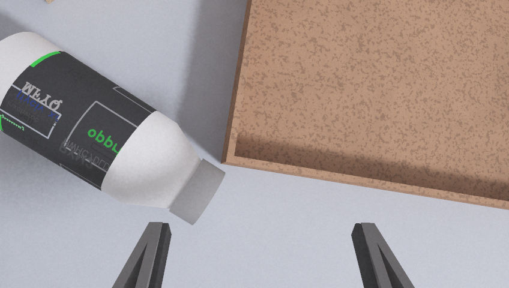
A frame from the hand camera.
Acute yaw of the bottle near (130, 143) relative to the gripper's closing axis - 32 deg
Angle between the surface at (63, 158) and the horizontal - 50 deg
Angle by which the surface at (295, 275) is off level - 0 deg
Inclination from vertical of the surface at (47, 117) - 74 deg
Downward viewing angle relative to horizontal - 78 deg
